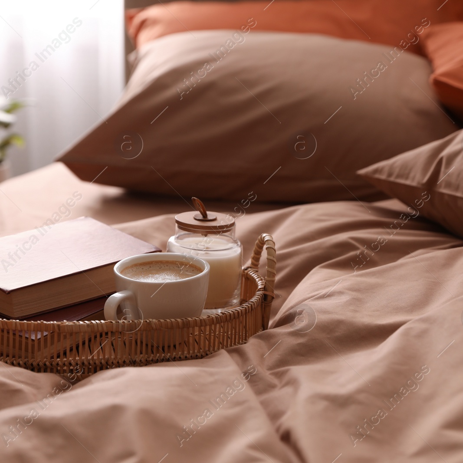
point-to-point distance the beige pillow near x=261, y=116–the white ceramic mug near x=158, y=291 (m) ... 0.61
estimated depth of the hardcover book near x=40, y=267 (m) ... 1.00
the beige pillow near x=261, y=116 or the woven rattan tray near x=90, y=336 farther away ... beige pillow
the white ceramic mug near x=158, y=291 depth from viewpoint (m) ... 0.95
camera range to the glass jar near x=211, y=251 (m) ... 1.05
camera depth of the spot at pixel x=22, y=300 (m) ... 0.96
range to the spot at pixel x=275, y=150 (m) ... 1.49
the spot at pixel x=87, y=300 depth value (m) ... 1.01
